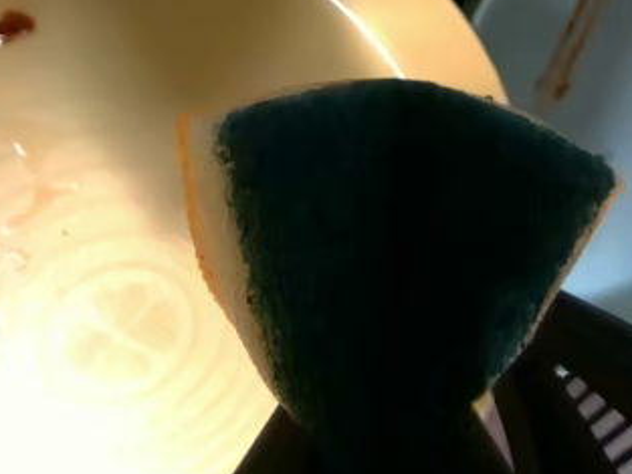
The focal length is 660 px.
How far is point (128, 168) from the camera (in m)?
0.124
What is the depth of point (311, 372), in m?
0.066
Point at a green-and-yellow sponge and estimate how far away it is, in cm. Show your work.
Location: (406, 234)
Opposite edges: (294, 422), (428, 83)
Span in pixels = sqrt((428 - 294)^2 + (422 - 83)^2) = 365 px
Physical span ≈ 3.9 cm
Depth = focal length * physical span / span in pixels = 660 * 3.9 / 365 = 7.1 cm
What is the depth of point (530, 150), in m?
0.072
